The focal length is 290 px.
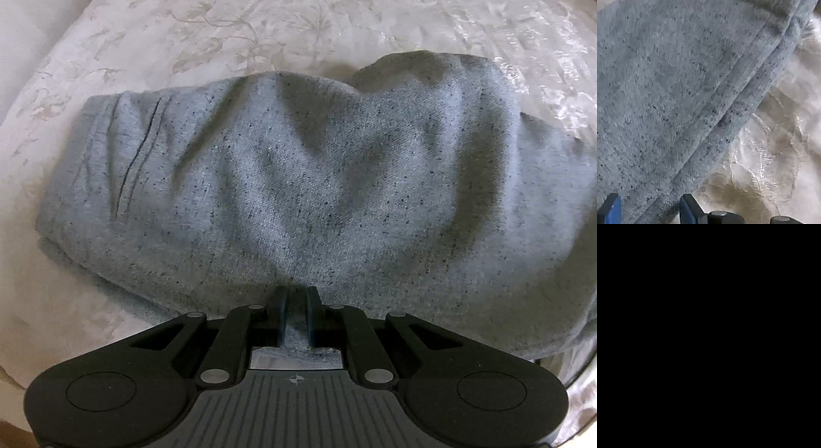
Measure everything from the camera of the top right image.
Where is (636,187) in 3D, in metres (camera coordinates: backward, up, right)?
(-0.155, -0.043, -0.040)

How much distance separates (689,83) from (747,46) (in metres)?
0.046

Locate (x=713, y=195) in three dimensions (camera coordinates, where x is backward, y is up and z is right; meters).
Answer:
(-0.168, -0.050, 0.004)

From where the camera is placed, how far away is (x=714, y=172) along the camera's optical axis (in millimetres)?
170

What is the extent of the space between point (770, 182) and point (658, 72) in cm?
9.9

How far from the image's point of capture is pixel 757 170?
17.5cm

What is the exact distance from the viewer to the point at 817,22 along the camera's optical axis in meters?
0.211

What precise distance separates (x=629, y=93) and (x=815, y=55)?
0.438 ft

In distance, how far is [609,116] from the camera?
0.174 metres

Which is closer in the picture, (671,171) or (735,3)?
(671,171)

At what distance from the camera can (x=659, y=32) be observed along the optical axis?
0.196 m

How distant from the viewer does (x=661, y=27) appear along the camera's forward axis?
19.8 cm

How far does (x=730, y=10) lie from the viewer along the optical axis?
7.77 inches

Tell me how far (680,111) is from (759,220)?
8.0 centimetres

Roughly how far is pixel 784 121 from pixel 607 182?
118 millimetres

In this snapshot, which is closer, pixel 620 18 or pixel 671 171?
pixel 671 171

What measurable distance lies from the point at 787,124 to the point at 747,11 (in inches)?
3.22

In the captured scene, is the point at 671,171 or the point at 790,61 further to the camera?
the point at 790,61

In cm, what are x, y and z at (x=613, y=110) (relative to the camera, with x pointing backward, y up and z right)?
(-17.5, 0.1, -6.0)

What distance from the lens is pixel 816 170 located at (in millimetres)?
170

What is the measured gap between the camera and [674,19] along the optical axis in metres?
0.200
